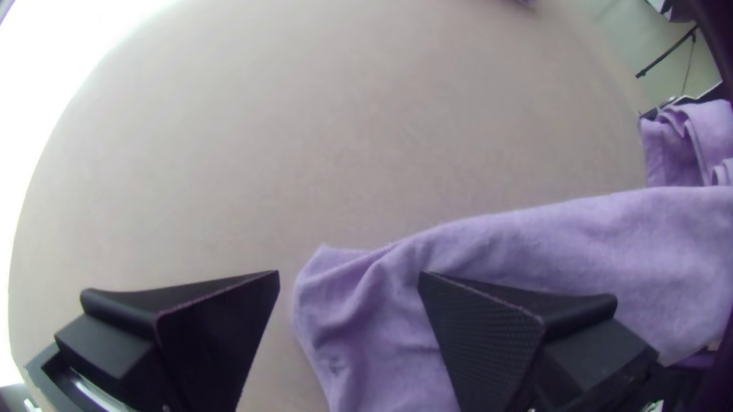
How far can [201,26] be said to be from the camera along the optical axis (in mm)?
163

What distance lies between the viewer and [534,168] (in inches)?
6.49

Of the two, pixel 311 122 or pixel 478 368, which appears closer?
pixel 478 368

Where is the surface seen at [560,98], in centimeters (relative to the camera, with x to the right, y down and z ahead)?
(21.5, -11.4, 18.3)

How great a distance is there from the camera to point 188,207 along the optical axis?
0.14 metres

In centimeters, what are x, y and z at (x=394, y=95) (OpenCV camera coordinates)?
(3.1, -7.7, 16.3)

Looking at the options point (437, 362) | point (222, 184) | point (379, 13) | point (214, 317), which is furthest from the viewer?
point (379, 13)

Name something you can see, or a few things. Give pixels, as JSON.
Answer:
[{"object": "shirt", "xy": [534, 243]}]

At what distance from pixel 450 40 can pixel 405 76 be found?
70 mm

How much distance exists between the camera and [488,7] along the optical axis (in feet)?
0.65

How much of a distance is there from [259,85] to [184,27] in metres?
0.12

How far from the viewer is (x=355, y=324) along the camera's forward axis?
0.396ft

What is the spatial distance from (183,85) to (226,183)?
93 mm

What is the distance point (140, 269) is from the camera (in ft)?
0.43

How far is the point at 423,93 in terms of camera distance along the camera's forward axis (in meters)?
0.17

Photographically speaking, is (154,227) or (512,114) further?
(512,114)

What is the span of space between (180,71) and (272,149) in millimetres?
113

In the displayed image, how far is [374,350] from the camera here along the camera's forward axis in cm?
12.0
